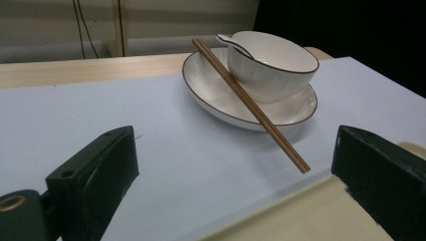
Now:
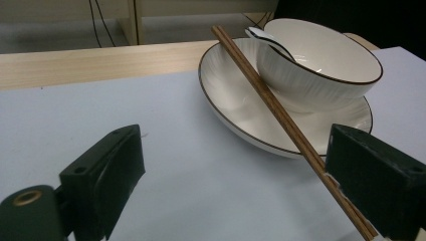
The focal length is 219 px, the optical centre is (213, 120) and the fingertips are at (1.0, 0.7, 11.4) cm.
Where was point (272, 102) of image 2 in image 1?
[239, 90]
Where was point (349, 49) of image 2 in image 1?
[293, 50]
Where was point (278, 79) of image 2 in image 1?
[242, 73]
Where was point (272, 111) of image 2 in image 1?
[240, 97]
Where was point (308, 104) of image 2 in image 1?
[266, 92]
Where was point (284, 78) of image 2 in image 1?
[246, 72]
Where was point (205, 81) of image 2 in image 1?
[188, 79]
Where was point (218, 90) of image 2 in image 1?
[199, 87]
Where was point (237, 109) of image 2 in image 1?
[215, 100]
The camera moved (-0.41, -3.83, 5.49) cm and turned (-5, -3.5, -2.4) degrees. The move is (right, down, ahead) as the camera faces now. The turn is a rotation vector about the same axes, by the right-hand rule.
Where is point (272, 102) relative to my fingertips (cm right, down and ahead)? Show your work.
Same point in image 1: (239, 90)
Lens distortion: small
Without the rotation = (239, 90) rotated by (5, 3.5, 2.4) degrees = (255, 71)
Shift in y = 71 − 102 = -31 px
Pixels from centre = 71 − 120 = -49 px
Depth = (focal length × move down − pixels from centre × move ahead) ÷ shift = (219 × (-3.83) − (-49) × 5.49) ÷ (-31) = (-838.77 − (-269.01)) ÷ (-31) = -569.76 ÷ (-31) = 18.4 cm
Right of the camera = (x − centre x) × depth ÷ focal length = (272 − 213) × 18.4 ÷ 219 = 5.0 cm
Down from the camera = (y − centre y) × depth ÷ focal length = (102 − 120) × 18.4 ÷ 219 = -1.5 cm
From the fingertips = (right, down, depth) − fingertips = (5.0, -1.5, 18.4) − (1.0, 0.7, 11.4) = (4.0, -2.2, 7.0) cm
Between the fingers? no
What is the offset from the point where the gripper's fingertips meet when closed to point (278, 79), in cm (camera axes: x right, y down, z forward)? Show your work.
Same point in image 1: (242, 73)
Lens distortion: small
Without the rotation = (242, 73) rotated by (5, 3.5, 2.4) degrees = (259, 54)
Shift in y = 54 − 79 = -25 px
Pixels from centre = 54 − 120 = -66 px
Depth = (focal length × move down − pixels from centre × move ahead) ÷ shift = (219 × (-3.83) − (-66) × 5.49) ÷ (-25) = (-838.77 − (-362.34)) ÷ (-25) = -476.43 ÷ (-25) = 19.1 cm
Right of the camera = (x − centre x) × depth ÷ focal length = (278 − 213) × 19.1 ÷ 219 = 5.7 cm
Down from the camera = (y − centre y) × depth ÷ focal length = (79 − 120) × 19.1 ÷ 219 = -3.6 cm
From the fingertips = (right, down, depth) − fingertips = (5.7, -3.6, 19.1) − (1.0, 0.7, 11.4) = (4.7, -4.3, 7.7) cm
Between the fingers? no
